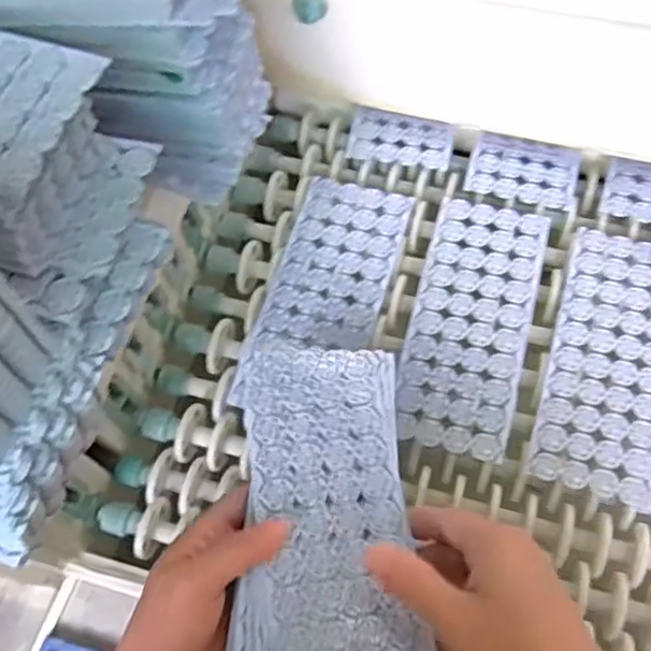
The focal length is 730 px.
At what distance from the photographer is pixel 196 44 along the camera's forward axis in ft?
1.352

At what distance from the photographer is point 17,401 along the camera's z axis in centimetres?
33.5

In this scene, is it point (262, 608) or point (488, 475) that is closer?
point (262, 608)

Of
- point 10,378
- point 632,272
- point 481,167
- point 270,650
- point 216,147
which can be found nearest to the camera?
point 10,378

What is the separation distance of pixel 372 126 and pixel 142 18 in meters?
0.258

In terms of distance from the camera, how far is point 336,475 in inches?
16.43

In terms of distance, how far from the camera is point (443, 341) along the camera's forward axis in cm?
52.3

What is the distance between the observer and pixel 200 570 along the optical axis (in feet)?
1.190

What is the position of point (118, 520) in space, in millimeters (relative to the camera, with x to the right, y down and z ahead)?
(-141, 133, 499)

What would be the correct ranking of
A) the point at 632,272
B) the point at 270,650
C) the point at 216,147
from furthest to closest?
the point at 632,272 > the point at 216,147 > the point at 270,650

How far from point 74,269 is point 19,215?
0.038 metres

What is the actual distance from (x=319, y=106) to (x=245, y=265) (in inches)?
6.94

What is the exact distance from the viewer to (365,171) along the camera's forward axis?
1.975 feet

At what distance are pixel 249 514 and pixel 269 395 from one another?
0.074 metres

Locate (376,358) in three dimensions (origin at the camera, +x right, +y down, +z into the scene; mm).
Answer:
(33, 21, 470)

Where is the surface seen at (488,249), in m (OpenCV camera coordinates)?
(0.123, -0.057, 0.553)

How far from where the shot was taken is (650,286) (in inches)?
20.89

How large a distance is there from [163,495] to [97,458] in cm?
5.4

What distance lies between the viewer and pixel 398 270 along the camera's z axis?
56.6 centimetres

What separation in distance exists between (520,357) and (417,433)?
0.304 feet

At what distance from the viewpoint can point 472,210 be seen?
571 millimetres

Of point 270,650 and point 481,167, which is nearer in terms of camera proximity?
point 270,650
